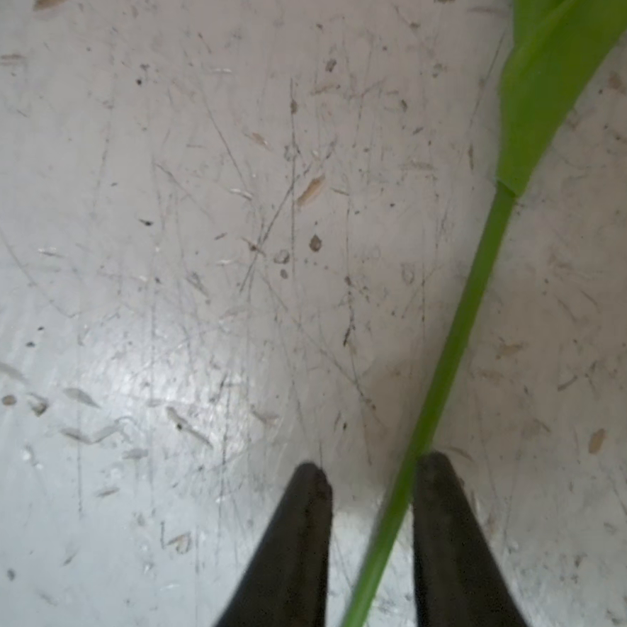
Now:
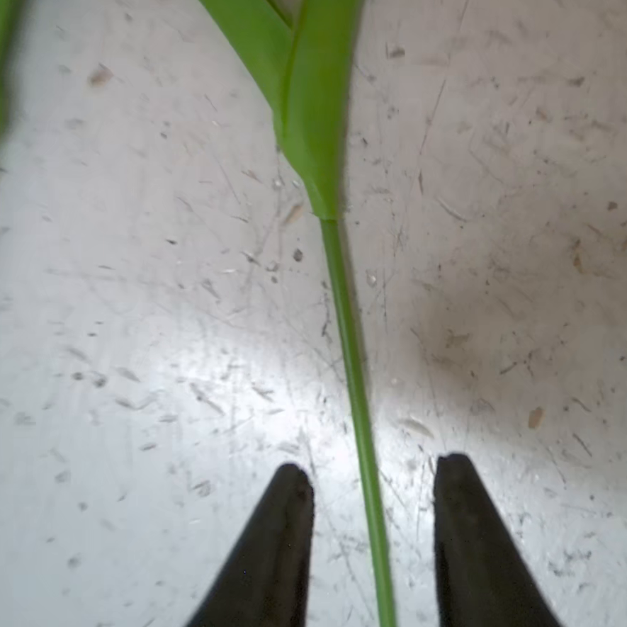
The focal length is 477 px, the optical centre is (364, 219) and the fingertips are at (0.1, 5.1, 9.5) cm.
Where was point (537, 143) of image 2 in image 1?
[608, 116]
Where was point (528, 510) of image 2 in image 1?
[585, 550]
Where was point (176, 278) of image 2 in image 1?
[152, 270]
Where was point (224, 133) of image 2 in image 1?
[222, 84]
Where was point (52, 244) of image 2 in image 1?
out of view
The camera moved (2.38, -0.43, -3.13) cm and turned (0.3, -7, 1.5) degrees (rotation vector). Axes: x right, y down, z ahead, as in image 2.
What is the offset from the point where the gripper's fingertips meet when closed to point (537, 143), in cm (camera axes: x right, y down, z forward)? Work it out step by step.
Match in image 1: (608, 116)
Lens distortion: small
Corrected for the turn = (608, 116) rotated by (-0.3, 7, -1.5) degrees = (683, 103)
Parallax in x = 683 − 537 = 146 px
Pixels from centre = 683 − 364 = 319 px
Depth = (focal length × move right − pixels from centre × move ahead) ÷ parallax = (477 × 2.38 − 319 × (-3.13)) ÷ 146 = (1135.26 − (-998.47)) ÷ 146 = 2133.73 ÷ 146 = 14.6 cm
Right of the camera = (x − centre x) × depth ÷ focal length = (537 − 364) × 14.6 ÷ 477 = 5.3 cm
Down from the camera = (y − centre y) × depth ÷ focal length = (143 − 219) × 14.6 ÷ 477 = -2.3 cm
From the fingertips = (right, down, depth) − fingertips = (5.3, -2.3, 14.6) − (0.1, 5.1, 9.5) = (5.2, -7.4, 5.1) cm
Between the fingers? no
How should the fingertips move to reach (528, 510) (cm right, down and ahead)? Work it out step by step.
Match in image 1: (585, 550)
Lens distortion: small
Corrected for the turn = (585, 550) rotated by (-0.3, 7, -1.5) degrees = (671, 570)
Parallax in x = 671 − 528 = 143 px
Pixels from centre = 671 − 364 = 307 px
Depth = (focal length × move right − pixels from centre × move ahead) ÷ parallax = (477 × 2.38 − 307 × (-3.13)) ÷ 143 = (1135.26 − (-960.91)) ÷ 143 = 2096.17 ÷ 143 = 14.7 cm
Right of the camera ≈ 5.0 cm
Down from the camera ≈ 8.4 cm
From the fingertips = (right, down, depth) − fingertips = (5.0, 8.4, 14.7) − (0.1, 5.1, 9.5) = (4.9, 3.3, 5.2) cm
Between the fingers? no
